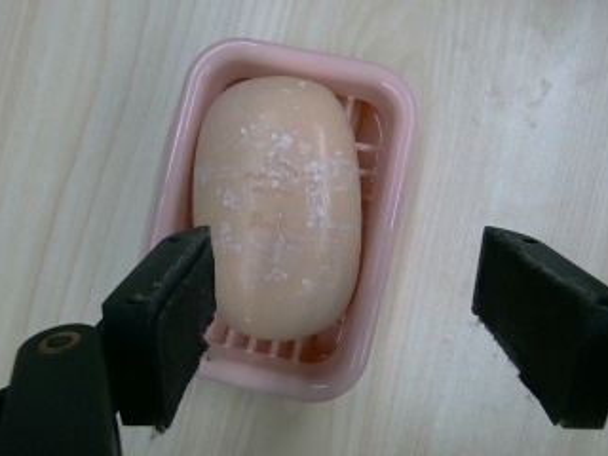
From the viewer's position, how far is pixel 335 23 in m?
0.177

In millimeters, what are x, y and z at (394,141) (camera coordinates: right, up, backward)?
(31, 30, -143)

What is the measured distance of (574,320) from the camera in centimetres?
6.8

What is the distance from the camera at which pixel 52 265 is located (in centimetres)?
18.2

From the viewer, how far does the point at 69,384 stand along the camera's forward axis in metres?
0.056

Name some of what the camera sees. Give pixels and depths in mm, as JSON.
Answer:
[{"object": "pink soap dish", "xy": [396, 143], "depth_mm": 142}]

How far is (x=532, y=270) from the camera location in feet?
0.257

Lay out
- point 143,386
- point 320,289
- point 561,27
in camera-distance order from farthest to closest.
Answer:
1. point 561,27
2. point 320,289
3. point 143,386

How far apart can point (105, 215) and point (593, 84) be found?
0.216m

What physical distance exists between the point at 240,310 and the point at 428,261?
0.084 metres

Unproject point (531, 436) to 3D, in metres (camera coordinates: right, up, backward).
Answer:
(0.096, -0.088, -0.171)

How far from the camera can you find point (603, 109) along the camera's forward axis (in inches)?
6.72

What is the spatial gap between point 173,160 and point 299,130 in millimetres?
48

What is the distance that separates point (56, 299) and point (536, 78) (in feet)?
0.749

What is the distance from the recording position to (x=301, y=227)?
0.430 ft

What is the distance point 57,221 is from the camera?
0.182 m

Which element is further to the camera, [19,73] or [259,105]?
[19,73]

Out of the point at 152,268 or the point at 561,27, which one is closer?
the point at 152,268
